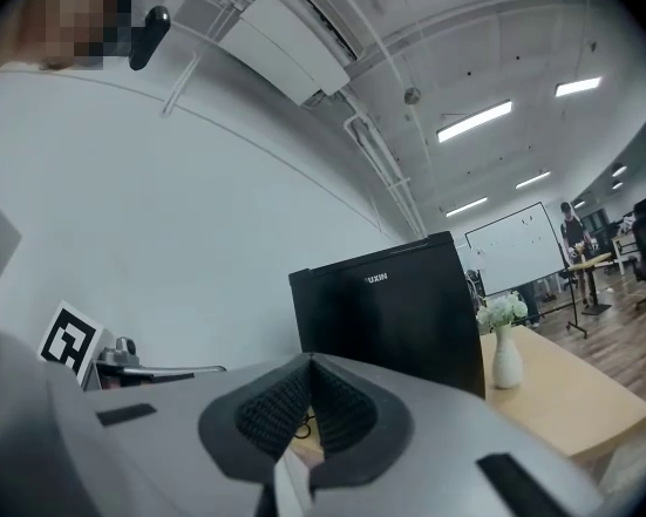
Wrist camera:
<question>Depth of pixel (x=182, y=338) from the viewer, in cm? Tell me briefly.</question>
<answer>Relative to the camera, pixel (x=182, y=338) sits at a depth of 40.0 cm.</answer>
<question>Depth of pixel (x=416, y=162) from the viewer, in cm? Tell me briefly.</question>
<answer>Relative to the camera, pixel (x=416, y=162) sits at a depth of 341.6 cm.</answer>
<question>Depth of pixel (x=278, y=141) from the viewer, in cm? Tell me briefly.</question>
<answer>Relative to the camera, pixel (x=278, y=141) sits at a depth of 128.6 cm.</answer>
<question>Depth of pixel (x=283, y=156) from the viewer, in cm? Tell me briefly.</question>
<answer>Relative to the camera, pixel (x=283, y=156) sits at a depth of 117.1 cm.</answer>
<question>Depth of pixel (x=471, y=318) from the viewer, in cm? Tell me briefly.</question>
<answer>Relative to the camera, pixel (x=471, y=318) sits at a depth of 31.3 cm.</answer>
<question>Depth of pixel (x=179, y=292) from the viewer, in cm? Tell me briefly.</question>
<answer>Relative to the camera, pixel (x=179, y=292) sits at a depth of 44.2 cm.</answer>
